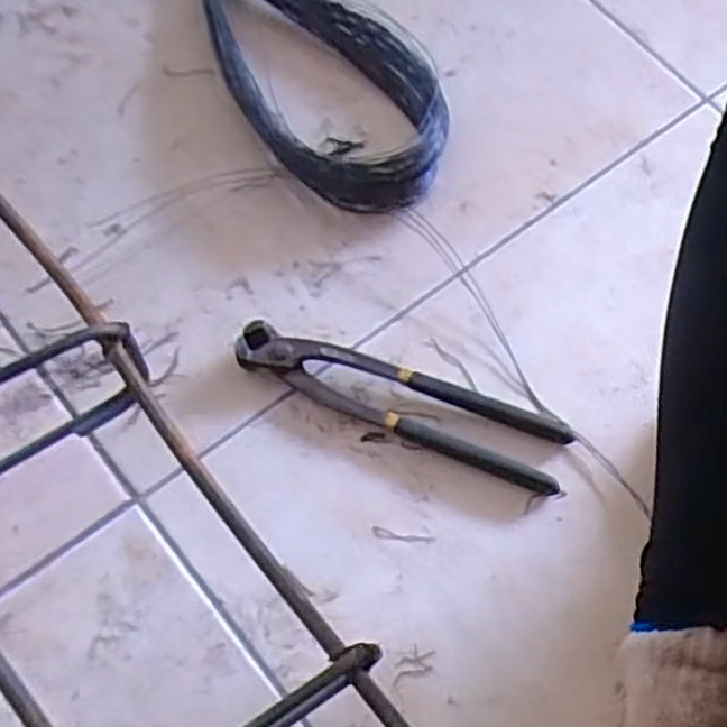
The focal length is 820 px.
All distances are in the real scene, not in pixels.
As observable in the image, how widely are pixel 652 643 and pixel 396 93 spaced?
17.00 inches

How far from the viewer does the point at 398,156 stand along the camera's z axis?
22.69 inches

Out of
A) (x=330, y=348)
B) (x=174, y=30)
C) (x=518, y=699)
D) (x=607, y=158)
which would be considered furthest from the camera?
(x=174, y=30)

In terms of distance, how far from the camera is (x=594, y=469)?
1.623 feet

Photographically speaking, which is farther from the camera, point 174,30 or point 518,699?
point 174,30

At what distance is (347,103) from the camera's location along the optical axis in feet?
2.071

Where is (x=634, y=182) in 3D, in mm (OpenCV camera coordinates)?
(199, -131, 593)

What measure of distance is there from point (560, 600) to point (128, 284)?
34.6 centimetres

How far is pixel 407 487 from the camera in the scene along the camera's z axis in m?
0.509

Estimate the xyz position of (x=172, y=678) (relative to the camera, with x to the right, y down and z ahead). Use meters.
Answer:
(-0.106, 0.180, 0.477)

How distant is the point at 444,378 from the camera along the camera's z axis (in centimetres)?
52.9

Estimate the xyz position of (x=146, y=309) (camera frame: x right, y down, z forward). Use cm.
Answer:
(-13.6, -3.2, 57.9)

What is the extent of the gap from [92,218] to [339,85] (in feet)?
0.638

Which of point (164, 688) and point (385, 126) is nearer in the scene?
point (164, 688)

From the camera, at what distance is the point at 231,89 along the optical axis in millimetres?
631

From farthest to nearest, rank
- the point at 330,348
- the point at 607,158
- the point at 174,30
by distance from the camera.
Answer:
the point at 174,30 > the point at 607,158 > the point at 330,348

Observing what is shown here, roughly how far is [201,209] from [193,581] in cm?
25.2

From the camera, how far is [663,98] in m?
0.627

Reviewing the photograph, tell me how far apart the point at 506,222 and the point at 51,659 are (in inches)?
15.62

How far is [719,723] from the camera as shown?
0.328m

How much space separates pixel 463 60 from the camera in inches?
25.47

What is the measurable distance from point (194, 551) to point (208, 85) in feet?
1.127

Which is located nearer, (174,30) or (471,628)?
(471,628)
